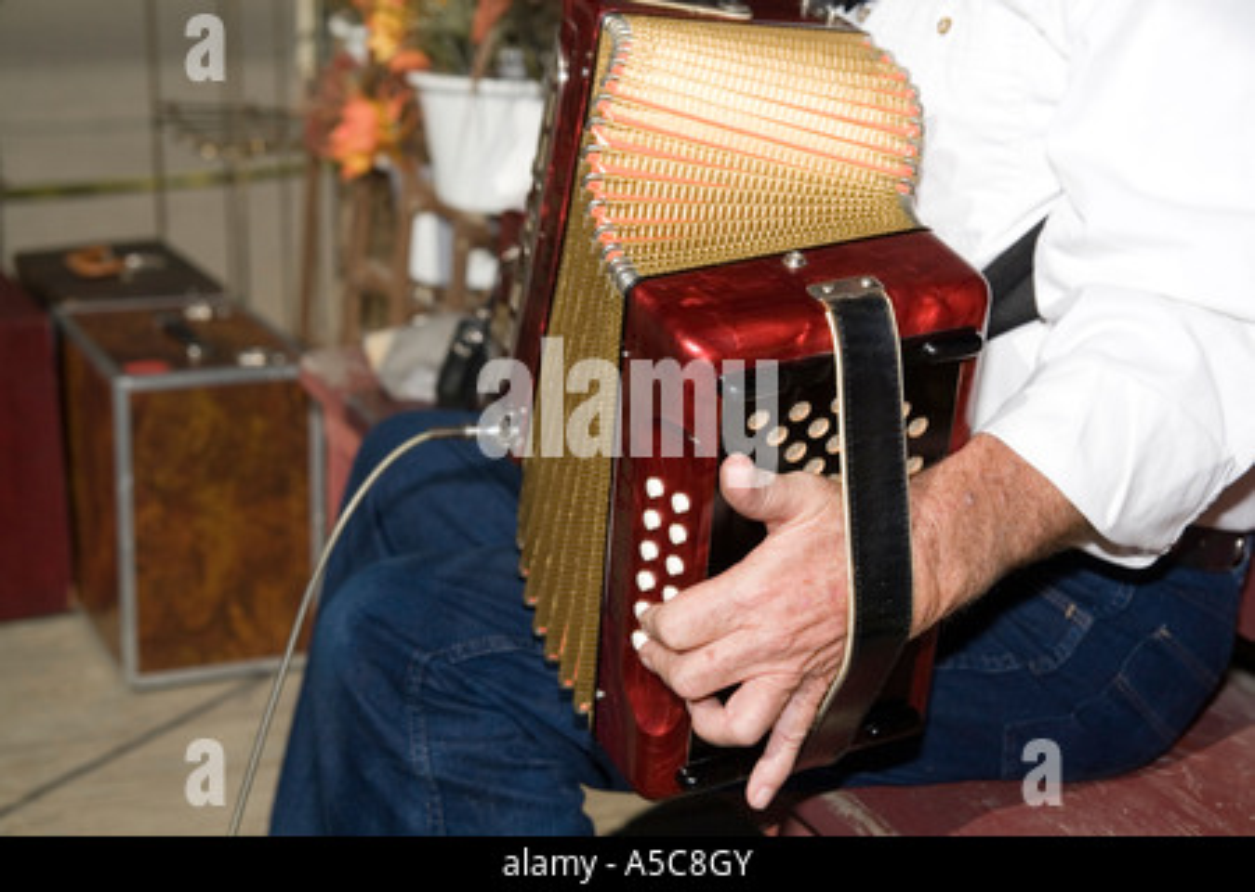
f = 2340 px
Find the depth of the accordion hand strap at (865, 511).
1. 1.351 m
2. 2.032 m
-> 1. 1.351 m
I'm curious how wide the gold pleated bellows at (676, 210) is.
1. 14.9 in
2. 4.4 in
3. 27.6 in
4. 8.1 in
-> 4. 8.1 in
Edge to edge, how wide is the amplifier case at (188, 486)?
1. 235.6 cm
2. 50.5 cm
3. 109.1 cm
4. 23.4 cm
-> 4. 23.4 cm
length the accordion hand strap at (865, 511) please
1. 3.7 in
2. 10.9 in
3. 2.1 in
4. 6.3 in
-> 2. 10.9 in
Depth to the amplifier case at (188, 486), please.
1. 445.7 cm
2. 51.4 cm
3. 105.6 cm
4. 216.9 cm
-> 4. 216.9 cm
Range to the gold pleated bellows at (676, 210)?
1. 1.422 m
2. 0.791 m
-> 1. 1.422 m
